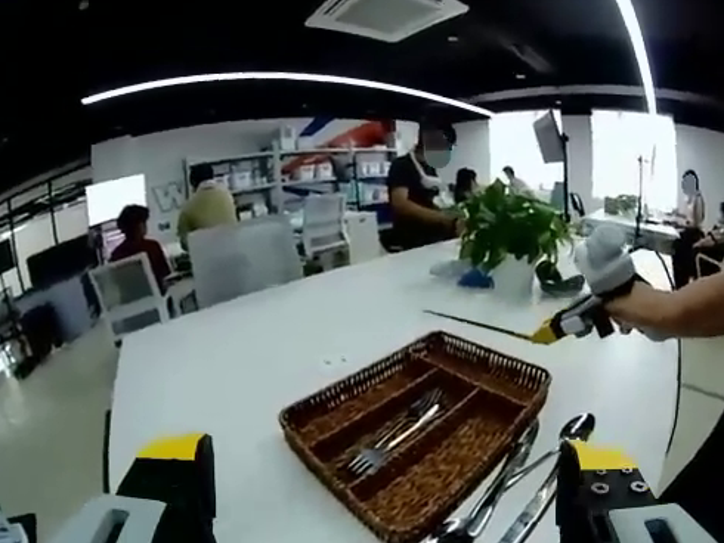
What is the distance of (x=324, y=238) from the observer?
9.293 ft

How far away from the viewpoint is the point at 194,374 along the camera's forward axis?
581 mm

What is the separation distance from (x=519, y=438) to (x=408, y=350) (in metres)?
0.25

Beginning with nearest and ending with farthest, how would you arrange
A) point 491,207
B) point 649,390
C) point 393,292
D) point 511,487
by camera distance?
point 511,487
point 649,390
point 491,207
point 393,292

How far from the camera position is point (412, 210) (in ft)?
5.24

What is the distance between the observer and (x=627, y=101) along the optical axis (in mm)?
2785

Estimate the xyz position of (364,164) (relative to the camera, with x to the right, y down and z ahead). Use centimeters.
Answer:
(1.5, -172.4, 482.9)

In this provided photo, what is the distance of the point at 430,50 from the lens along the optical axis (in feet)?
9.26

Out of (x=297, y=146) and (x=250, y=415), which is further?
(x=297, y=146)

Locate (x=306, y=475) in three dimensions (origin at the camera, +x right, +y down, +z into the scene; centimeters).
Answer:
(-7.8, 26.2, 33.8)

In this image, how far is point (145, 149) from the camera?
331.3cm

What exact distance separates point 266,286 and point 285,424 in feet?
2.98

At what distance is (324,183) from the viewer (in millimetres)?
4550

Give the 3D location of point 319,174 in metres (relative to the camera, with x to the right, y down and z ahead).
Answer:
(-0.643, -1.444, 4.492)

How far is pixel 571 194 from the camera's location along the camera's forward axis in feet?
9.38

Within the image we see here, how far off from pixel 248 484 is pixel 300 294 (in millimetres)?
739

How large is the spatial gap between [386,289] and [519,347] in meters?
0.49

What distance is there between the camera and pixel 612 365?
0.45 m

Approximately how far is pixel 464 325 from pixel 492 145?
5327mm

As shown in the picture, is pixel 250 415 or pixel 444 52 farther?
pixel 444 52

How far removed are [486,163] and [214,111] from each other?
4.59 meters

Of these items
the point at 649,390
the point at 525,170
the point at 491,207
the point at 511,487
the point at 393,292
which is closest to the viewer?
the point at 511,487

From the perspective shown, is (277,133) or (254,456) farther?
(277,133)
